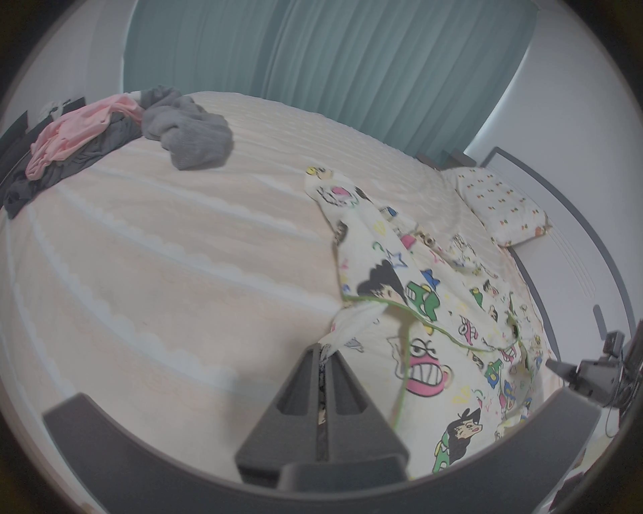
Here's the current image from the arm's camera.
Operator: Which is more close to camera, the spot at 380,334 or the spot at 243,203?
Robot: The spot at 380,334.
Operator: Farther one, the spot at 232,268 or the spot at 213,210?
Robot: The spot at 213,210.
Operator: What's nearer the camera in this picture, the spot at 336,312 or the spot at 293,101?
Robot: The spot at 336,312.
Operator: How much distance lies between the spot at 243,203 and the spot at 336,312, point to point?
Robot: 157 mm.
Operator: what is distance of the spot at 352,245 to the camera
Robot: 150 mm.
